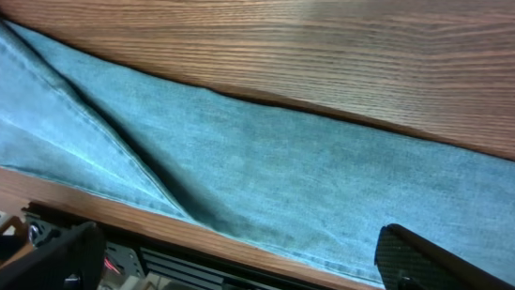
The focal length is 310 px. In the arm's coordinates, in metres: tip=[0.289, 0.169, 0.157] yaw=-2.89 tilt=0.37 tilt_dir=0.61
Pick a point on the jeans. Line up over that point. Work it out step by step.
Jeans: pixel (292, 179)
Spot straight below the gripper: (317, 65)
Error right in the image: about -0.008 m
Error up in the image: about -0.115 m
Image right, in the arm's axes = (cos(yaw), sin(yaw)) = (cos(-2.89), sin(-2.89)) = (-0.969, -0.249)
Image up, in the arm's axes = (-sin(yaw), cos(yaw)) = (0.249, -0.969)
Move = error right * image right + error up * image up = -0.008 * (-0.969, -0.249) + (-0.115) * (0.249, -0.969) = (-0.021, 0.113) m
Goal = tip + move = (0.289, 0.169) + (-0.021, 0.113) = (0.268, 0.282) m
Length of the move = sqrt((-0.021)^2 + 0.113^2) = 0.115 m
Lined up to begin with (within 0.02 m)? 0.115 >= 0.02, so no
